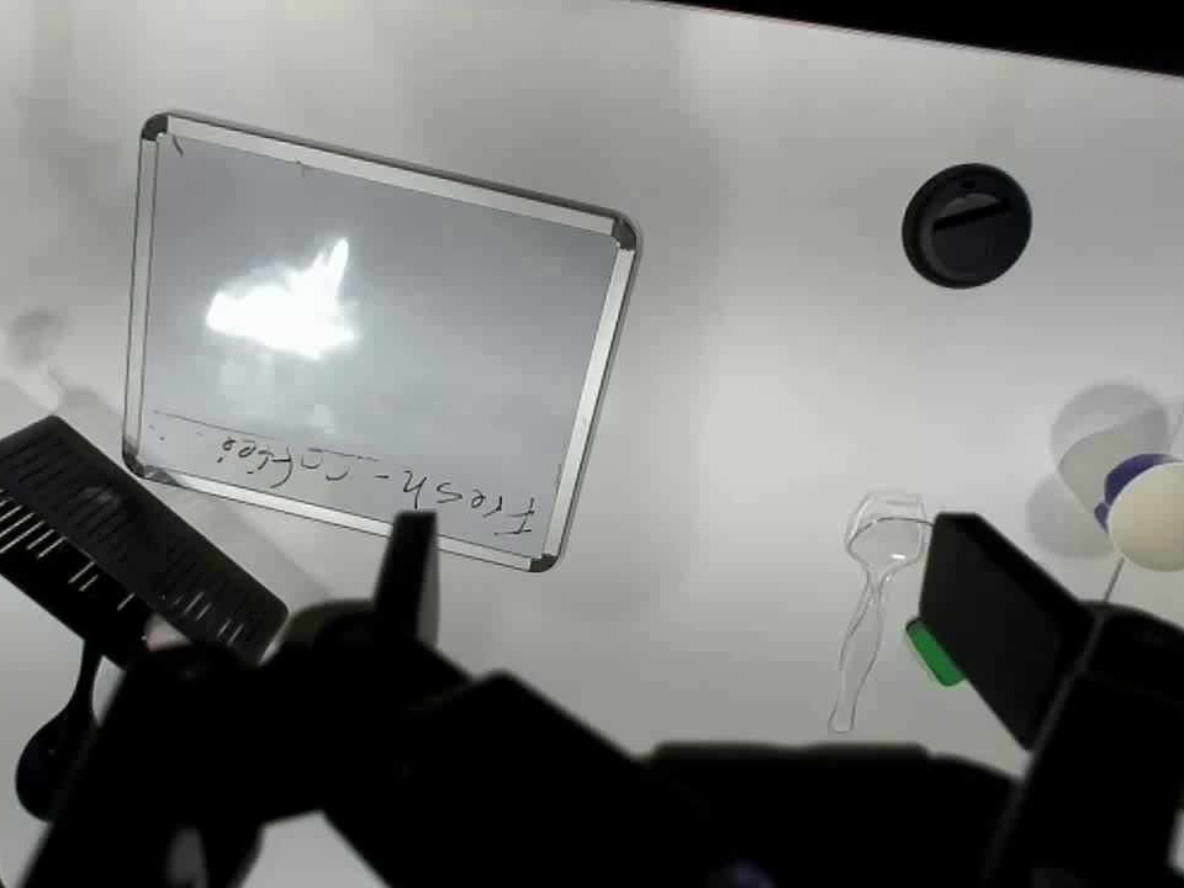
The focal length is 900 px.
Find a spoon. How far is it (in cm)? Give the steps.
Position in the image: (54, 748)
Endpoints: (26, 809), (98, 652)
Size in the image = √((98 - 26)² + (809 - 652)²) = 173 px
Actual size ≈ 11.7 cm
Depth = focal length × actual size / size in the image = 900 × 11.7 / 173 = 60.9 cm
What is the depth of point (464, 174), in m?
0.622
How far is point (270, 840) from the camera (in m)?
0.855
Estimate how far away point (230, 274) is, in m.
0.666
